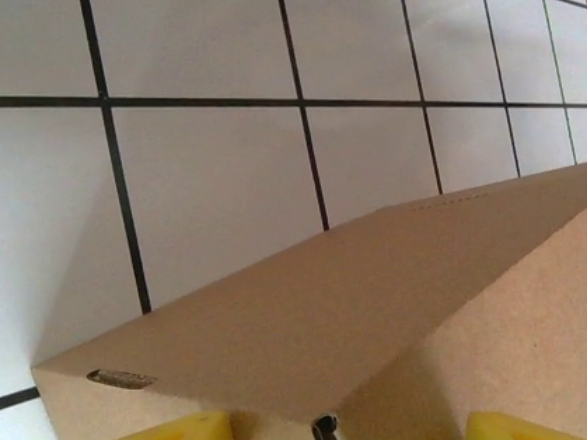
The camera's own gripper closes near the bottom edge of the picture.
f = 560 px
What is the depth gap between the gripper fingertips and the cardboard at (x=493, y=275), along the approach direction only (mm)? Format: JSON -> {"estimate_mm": 32}
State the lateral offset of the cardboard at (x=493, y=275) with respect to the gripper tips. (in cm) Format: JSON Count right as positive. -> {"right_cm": 3}
